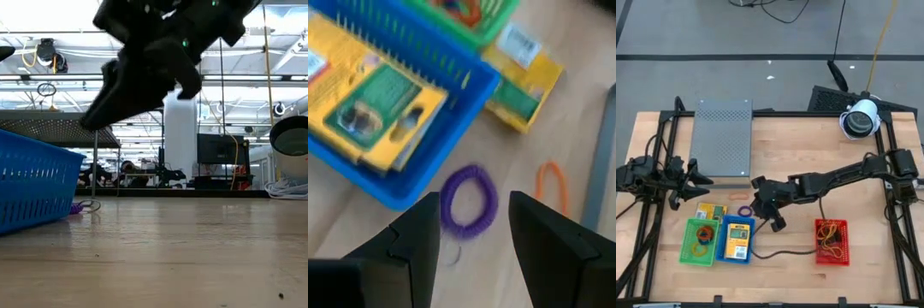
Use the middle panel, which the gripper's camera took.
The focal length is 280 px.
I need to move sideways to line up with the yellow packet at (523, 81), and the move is 5.9 cm right.
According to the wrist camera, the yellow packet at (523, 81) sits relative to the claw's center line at 3.0 cm up.
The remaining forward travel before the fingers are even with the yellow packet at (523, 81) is 16.3 cm.
